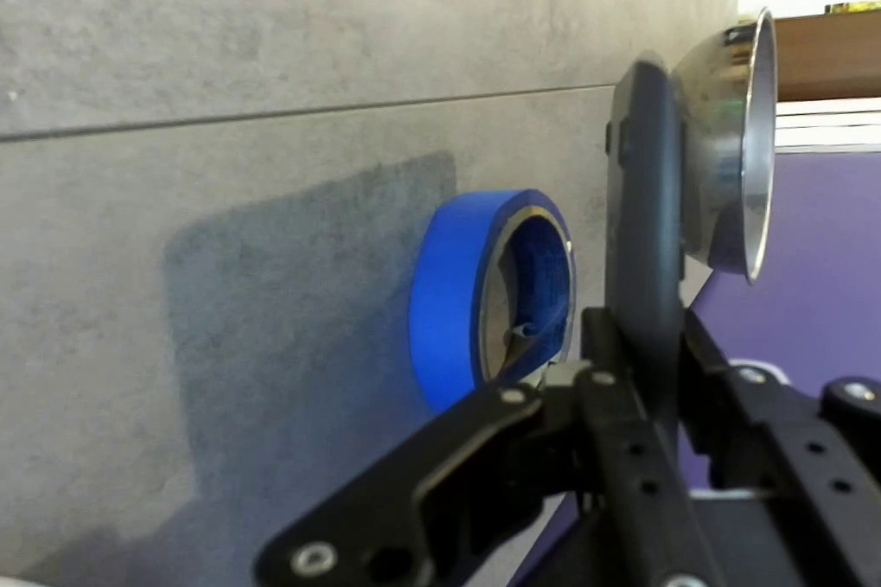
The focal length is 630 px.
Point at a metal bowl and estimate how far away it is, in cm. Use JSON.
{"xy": [724, 75], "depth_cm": 41.1}
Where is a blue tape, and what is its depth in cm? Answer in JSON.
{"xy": [479, 213], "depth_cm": 22.2}
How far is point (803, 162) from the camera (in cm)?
140.3
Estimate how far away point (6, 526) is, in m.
0.11
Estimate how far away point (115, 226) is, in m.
0.13
